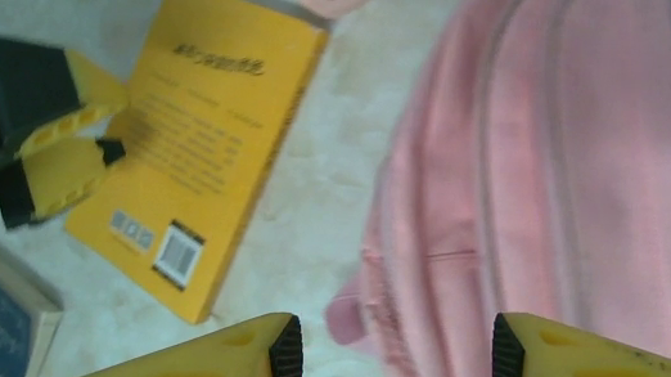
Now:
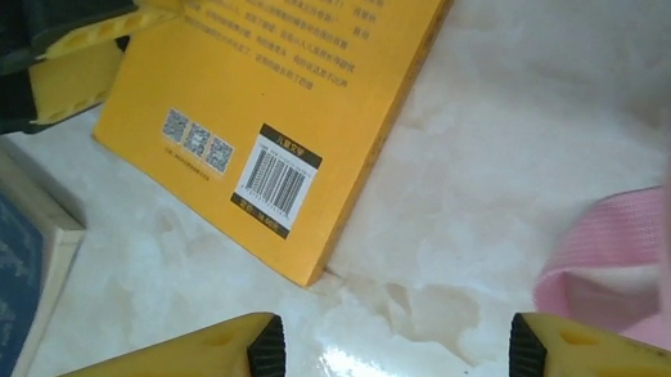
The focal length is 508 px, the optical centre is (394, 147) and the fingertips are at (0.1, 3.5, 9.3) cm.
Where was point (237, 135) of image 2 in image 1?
[156, 226]
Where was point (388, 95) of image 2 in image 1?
[243, 199]
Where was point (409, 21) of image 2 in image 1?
[256, 154]
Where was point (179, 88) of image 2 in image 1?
[122, 196]
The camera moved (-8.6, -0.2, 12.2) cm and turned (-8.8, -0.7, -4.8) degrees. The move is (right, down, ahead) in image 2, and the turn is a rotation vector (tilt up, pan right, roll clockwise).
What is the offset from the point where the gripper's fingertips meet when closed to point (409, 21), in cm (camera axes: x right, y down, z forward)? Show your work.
Match in image 1: (256, 154)
Lens distortion: small
Without the rotation = (256, 154) rotated by (8.8, 0.7, 4.8) degrees = (264, 64)
Shift in x = 264 - 409 = -145 px
Pixels from centre = 264 - 394 = -130 px
Depth = (focal length * move right - pixels from centre * move ahead) / shift = (508 * (-8.6) - (-130) * 12.2) / (-145) = (-4368.8 - (-1586)) / (-145) = -2782.8 / (-145) = 19.2 cm
Right of the camera = (x - centre x) * depth / focal length = (409 - 394) * 19.2 / 508 = 0.6 cm
Down from the camera = (y - centre y) * depth / focal length = (21 - 147) * 19.2 / 508 = -4.8 cm
Offset = (right, down, depth) - fingertips = (0.6, -4.8, 19.2) - (0.1, 3.5, 9.3) = (0.5, -8.3, 9.9) cm
Between the fingers? no
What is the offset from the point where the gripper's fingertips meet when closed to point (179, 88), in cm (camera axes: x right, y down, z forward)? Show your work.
Match in image 1: (122, 196)
Lens distortion: small
Without the rotation = (122, 196) rotated by (8.8, 0.7, 4.8) degrees = (130, 95)
Shift in x = 130 - 179 = -49 px
Pixels from centre = 130 - 394 = -264 px
Depth = (focal length * move right - pixels from centre * move ahead) / shift = (508 * (-8.6) - (-264) * 12.2) / (-49) = (-4368.8 - (-3220.8)) / (-49) = -1148 / (-49) = 23.4 cm
Right of the camera ~ -10.1 cm
Down from the camera ~ -2.7 cm
Offset = (right, down, depth) - fingertips = (-10.1, -2.7, 23.4) - (0.1, 3.5, 9.3) = (-10.2, -6.2, 14.1) cm
Between the fingers? no
